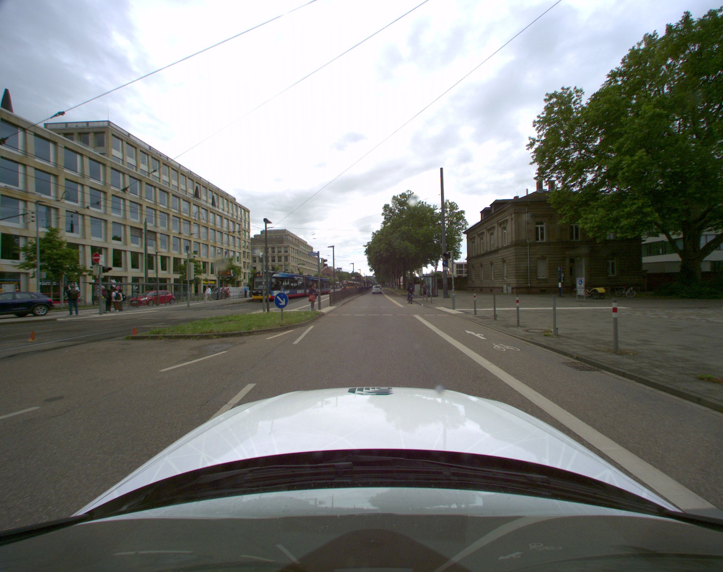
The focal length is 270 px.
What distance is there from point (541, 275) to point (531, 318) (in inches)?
856

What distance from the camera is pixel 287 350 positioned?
647 centimetres

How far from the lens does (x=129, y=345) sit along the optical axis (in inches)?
286

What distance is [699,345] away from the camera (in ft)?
18.8

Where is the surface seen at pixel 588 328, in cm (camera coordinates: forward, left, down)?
(829, -680, 133)

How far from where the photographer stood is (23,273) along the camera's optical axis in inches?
1093

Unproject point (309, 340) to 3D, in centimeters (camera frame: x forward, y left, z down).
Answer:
(757, 160, 154)

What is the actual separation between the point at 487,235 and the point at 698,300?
67.4 ft

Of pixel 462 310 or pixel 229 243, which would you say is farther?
pixel 229 243

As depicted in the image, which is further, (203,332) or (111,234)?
(111,234)

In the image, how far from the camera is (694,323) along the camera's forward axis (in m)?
8.41

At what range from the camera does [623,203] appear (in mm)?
19896

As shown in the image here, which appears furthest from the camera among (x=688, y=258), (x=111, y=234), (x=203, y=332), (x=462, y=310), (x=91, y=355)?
(x=111, y=234)

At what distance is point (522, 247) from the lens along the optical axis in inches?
1132

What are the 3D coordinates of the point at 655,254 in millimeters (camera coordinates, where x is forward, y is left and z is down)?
(48236, -51501, -5265)

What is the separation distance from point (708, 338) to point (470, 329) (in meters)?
5.28

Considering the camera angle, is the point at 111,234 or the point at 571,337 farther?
the point at 111,234

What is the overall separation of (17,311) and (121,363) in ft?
63.7

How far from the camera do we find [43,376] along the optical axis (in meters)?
4.79

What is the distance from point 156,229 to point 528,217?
178ft

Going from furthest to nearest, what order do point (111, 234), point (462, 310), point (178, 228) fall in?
point (178, 228)
point (111, 234)
point (462, 310)

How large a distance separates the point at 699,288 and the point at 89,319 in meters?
41.0

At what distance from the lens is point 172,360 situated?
18.8 feet
